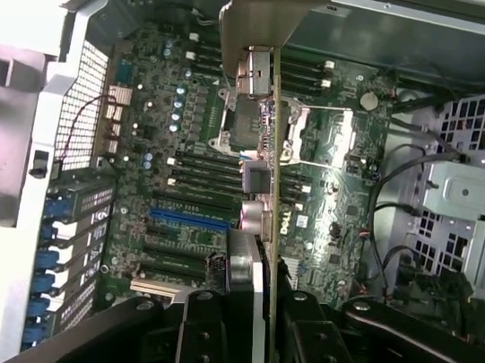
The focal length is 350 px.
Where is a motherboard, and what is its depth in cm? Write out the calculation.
Location: (181, 141)
Edge pixels: (104, 157), (377, 181)
Apparent size = sqrt((377 - 104)^2 + (181 - 157)^2) = 274 px
Real size: about 30.1 cm
Distance = focal length * real size / apparent size = 350 * 30.1 / 274 = 38.4 cm
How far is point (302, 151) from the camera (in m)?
0.388
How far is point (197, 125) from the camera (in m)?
0.388
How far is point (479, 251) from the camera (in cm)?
31.9
